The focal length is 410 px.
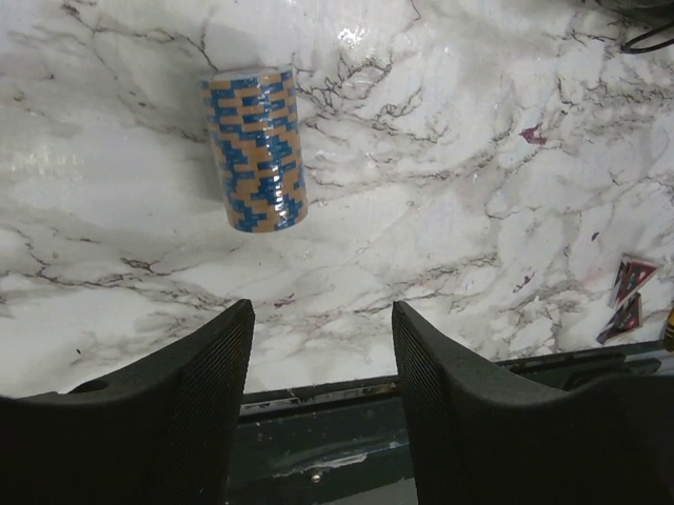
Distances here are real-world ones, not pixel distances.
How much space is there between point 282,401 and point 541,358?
0.293 metres

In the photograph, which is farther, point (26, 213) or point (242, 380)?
point (26, 213)

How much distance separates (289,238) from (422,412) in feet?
0.527

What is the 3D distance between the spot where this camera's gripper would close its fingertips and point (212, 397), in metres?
0.055

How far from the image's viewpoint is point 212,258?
228mm

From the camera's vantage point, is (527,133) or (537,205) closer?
(527,133)

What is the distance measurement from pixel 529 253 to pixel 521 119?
0.394 feet

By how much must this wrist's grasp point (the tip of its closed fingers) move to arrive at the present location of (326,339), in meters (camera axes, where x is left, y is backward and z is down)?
(0.003, -0.145, 0.039)

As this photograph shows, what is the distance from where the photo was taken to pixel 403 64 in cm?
22.0

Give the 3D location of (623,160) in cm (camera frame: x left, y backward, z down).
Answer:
(-23.5, -33.8, -8.1)

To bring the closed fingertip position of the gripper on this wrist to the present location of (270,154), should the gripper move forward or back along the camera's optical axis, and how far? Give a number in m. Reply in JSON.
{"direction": "forward", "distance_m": 0.023}

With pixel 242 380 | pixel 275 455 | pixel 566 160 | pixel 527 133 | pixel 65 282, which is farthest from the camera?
pixel 275 455

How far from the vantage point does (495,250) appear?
325mm

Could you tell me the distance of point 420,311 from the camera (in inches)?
12.70

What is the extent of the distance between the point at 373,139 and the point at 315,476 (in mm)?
293

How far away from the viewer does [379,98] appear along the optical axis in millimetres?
223

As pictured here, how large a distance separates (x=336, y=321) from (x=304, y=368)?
44 millimetres

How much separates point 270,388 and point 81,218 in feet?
0.553

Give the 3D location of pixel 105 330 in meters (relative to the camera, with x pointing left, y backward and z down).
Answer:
(0.128, -0.223, 0.040)

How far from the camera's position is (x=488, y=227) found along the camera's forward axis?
0.308 m

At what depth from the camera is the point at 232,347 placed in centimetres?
12.0

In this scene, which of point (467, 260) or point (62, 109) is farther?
point (467, 260)

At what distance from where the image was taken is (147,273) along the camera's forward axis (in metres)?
0.217

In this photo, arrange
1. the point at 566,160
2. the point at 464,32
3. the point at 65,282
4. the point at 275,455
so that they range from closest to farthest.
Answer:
the point at 65,282 < the point at 464,32 < the point at 566,160 < the point at 275,455

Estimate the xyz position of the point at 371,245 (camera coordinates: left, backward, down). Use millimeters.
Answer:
(-20, -270, -8)

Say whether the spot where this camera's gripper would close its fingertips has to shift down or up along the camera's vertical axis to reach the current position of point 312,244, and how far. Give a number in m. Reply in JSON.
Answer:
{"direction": "up", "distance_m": 0.027}

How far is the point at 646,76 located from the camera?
0.302m
